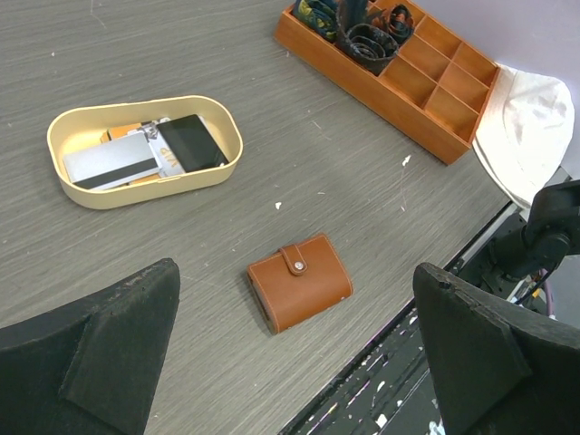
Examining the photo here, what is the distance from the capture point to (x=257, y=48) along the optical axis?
0.590m

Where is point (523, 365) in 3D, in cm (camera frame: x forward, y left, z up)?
(7.3, -4.5, -2.9)

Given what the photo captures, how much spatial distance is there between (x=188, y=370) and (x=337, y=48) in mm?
474

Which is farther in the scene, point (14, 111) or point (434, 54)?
point (434, 54)

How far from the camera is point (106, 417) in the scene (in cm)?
9.3

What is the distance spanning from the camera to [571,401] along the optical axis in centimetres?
6.0

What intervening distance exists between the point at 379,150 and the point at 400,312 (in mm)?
241

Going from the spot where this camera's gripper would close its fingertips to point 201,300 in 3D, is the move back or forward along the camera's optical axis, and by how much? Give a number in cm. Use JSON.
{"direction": "forward", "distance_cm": 24.8}

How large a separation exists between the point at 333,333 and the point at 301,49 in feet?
1.392

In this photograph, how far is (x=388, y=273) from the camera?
48.6cm

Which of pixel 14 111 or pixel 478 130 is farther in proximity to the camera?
pixel 478 130

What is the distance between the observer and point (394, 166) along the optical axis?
57.5 cm

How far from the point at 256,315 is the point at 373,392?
0.151 m

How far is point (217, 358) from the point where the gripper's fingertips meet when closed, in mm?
267

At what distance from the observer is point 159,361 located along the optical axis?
0.129 m

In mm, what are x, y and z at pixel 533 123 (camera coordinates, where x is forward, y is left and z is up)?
(651, -416, 160)

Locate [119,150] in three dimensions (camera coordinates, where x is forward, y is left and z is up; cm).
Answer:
(42.3, 18.2, 7.1)

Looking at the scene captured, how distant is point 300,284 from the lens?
41.4cm

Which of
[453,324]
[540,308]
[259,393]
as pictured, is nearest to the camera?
[453,324]

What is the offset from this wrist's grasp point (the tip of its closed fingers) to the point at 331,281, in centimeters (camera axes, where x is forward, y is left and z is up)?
(27.7, -4.3, -5.1)

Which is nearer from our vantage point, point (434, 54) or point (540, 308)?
point (540, 308)

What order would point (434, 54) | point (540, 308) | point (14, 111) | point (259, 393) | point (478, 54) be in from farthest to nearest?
point (478, 54), point (434, 54), point (540, 308), point (14, 111), point (259, 393)

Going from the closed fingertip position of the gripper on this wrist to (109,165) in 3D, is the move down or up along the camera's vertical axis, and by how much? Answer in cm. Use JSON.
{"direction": "up", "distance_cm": 7.3}

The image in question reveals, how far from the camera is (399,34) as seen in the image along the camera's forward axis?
2.026ft

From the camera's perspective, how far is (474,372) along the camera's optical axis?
3.70 inches

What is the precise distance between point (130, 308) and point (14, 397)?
0.137ft

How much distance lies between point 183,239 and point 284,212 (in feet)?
0.407
